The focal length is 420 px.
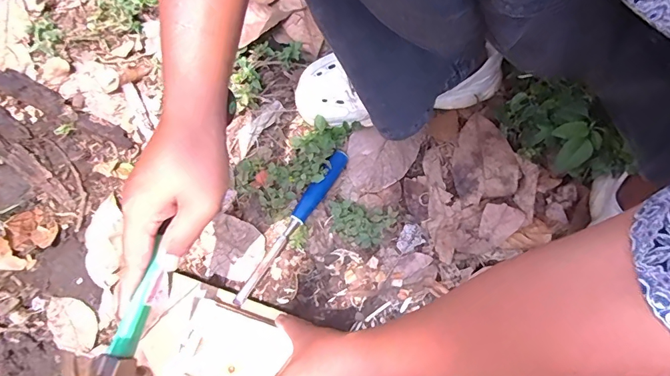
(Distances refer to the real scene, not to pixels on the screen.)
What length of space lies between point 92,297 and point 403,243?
1.279 ft

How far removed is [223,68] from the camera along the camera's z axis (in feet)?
1.003

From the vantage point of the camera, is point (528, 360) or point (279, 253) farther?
point (279, 253)

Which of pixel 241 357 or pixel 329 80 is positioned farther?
pixel 329 80

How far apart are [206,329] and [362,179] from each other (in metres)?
0.260

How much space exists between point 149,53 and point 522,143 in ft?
1.749

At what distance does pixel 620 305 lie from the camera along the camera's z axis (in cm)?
20.8

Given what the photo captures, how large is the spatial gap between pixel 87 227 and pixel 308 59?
0.373 m

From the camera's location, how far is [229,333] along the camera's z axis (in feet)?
1.528

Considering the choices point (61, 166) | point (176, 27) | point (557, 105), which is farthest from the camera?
point (61, 166)

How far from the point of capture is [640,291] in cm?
20.2

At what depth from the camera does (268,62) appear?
0.602m

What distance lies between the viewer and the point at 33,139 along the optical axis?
57.0 cm

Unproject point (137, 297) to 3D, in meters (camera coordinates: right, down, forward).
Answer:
(-0.151, 0.083, 0.320)

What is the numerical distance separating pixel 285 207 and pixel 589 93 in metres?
0.384

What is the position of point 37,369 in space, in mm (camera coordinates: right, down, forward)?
(-348, 212, 491)

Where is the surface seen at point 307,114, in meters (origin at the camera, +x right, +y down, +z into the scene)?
(-0.036, -0.097, 0.551)

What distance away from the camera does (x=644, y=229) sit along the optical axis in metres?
0.207

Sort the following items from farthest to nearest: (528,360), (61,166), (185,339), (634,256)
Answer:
(61,166) → (185,339) → (528,360) → (634,256)

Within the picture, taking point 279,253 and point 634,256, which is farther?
point 279,253

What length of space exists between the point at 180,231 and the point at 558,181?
45.0 cm

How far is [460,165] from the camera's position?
545 mm

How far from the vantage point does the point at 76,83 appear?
1.950 ft
